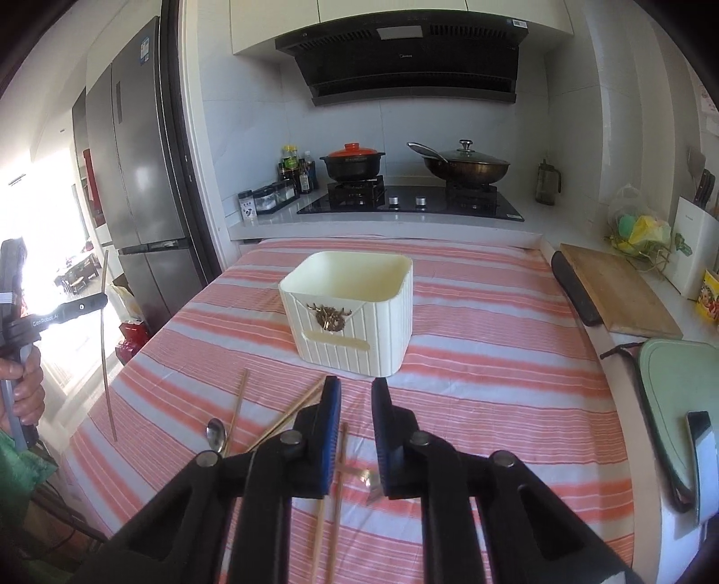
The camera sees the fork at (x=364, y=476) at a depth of 258 mm.
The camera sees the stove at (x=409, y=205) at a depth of 844 mm.
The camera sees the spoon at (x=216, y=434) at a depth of 292 mm.
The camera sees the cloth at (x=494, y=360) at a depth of 366 mm.
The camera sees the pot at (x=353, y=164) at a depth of 896 mm.
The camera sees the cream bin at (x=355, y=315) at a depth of 318 mm.
